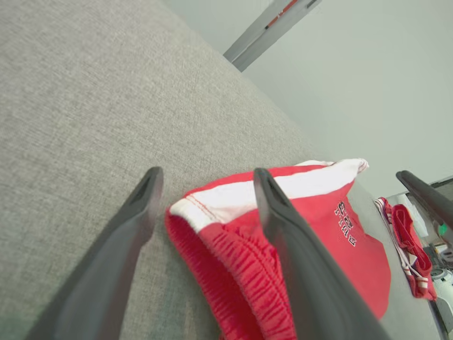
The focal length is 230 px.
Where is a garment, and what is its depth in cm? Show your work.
Position in the image: (416, 263)
Opposite edges: (392, 207), (430, 300)
Apparent span = sqrt((430 - 392)^2 + (300 - 207)^2) = 100 px
Real span ≈ 18.3 cm
Depth = focal length * real span / apparent span = 230 * 18.3 / 100 = 42.1 cm
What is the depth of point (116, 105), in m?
0.155
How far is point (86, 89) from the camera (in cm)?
14.6
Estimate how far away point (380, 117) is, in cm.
72.6
